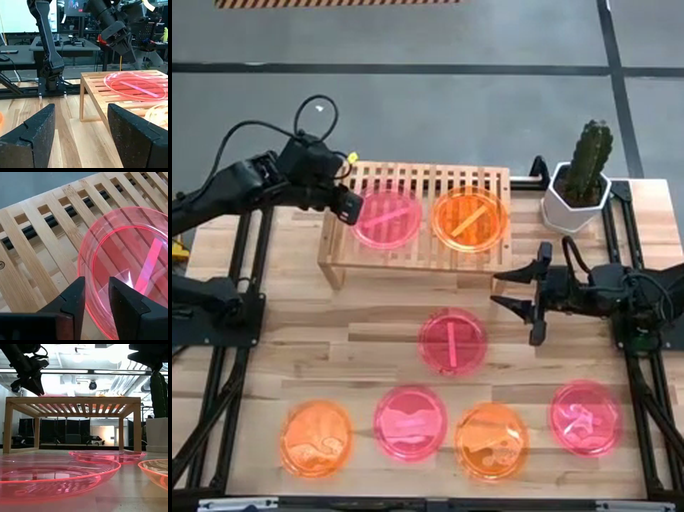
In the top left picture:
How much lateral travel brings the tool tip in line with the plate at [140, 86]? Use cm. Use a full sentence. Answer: Taken left-right from the claw, the plate at [140, 86] is located 16.2 cm right.
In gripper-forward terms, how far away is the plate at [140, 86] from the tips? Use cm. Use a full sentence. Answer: Ignoring sideways offset, the plate at [140, 86] is ahead of the fingertips along the gripper's pointing direction by 24.5 cm.
